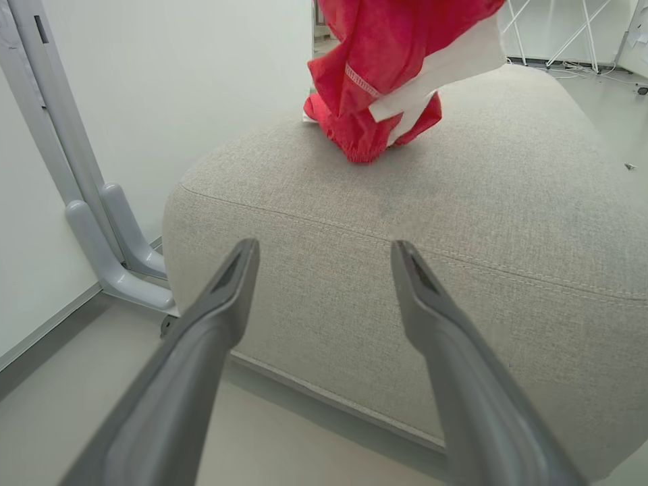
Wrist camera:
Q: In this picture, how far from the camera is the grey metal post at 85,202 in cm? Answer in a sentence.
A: The estimated depth of the grey metal post at 85,202 from the camera is 54.1 cm.
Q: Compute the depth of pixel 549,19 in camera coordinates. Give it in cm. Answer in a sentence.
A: The camera sees pixel 549,19 at a depth of 277.3 cm.
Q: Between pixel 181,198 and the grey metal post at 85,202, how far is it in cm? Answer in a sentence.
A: A string stretched from the grey metal post at 85,202 to pixel 181,198 would measure 29.2 cm.
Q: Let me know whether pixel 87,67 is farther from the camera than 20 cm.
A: yes
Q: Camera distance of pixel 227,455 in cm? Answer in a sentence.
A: The camera depth at pixel 227,455 is 43.9 cm.
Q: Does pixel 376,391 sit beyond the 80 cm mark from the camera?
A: no
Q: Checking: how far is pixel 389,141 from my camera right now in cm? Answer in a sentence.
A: The distance from the camera to pixel 389,141 is 32.7 cm.
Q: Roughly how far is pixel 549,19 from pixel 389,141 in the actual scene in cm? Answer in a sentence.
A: A straight line from pixel 549,19 to pixel 389,141 would be 361.5 cm long.
